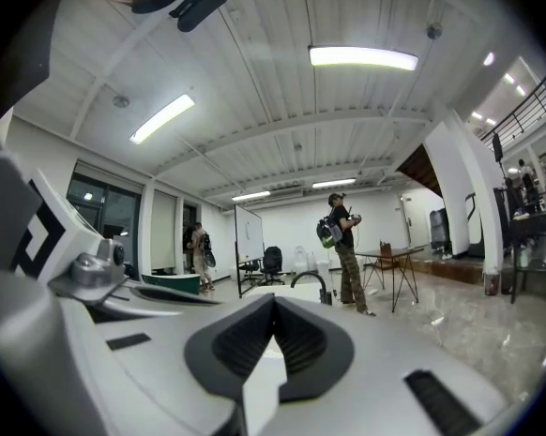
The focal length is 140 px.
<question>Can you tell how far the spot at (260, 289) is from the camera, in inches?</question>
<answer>~56.6 in.</answer>
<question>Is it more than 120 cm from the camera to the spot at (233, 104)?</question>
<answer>Yes.</answer>
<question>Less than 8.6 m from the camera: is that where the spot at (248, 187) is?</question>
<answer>Yes.</answer>
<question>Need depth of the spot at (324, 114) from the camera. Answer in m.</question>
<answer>~1.849 m.</answer>
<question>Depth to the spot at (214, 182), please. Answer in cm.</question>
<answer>~392.5 cm.</answer>
